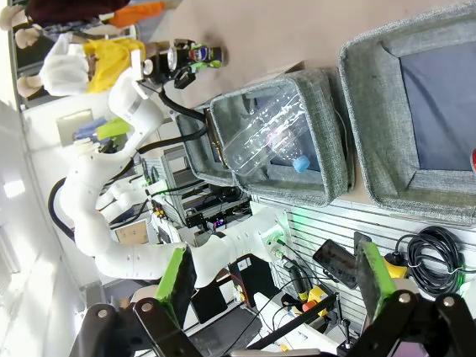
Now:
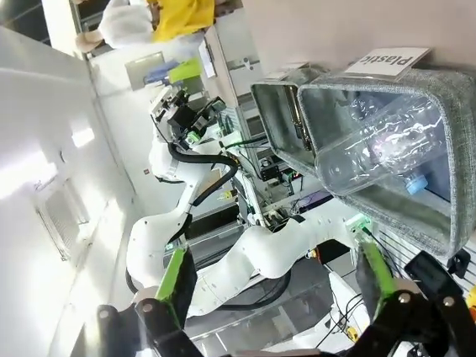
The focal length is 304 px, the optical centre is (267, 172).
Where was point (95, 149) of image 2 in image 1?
[25, 202]
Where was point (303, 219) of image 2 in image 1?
[223, 235]
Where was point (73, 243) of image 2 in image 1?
[6, 291]
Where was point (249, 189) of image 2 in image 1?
[175, 237]
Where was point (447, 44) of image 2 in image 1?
[311, 56]
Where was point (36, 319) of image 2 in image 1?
out of view
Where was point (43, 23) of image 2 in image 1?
out of view
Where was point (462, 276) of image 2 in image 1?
hidden
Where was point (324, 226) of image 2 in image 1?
[242, 240]
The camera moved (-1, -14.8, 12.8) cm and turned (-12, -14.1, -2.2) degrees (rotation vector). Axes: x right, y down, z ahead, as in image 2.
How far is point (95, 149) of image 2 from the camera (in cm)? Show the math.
Match in image 1: (25, 202)
Lens distortion: too large to triangulate
Depth: about 431.4 cm
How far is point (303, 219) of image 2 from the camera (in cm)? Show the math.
Match in image 1: (223, 235)
Lens distortion: small
Corrected for the turn = (223, 235) rotated by (12, 14.1, 2.2) degrees = (297, 170)
Disparity in y = 170 - 219 = -49 px
Pixels from centre = 170 - 172 = -2 px
Depth = (focal length * move down - pixels from centre * move ahead) / disparity = (304 * (-14.8) - (-2) * 12.8) / (-49) = (-4499.2 - (-25.6)) / (-49) = -4473.6 / (-49) = 91.3 cm
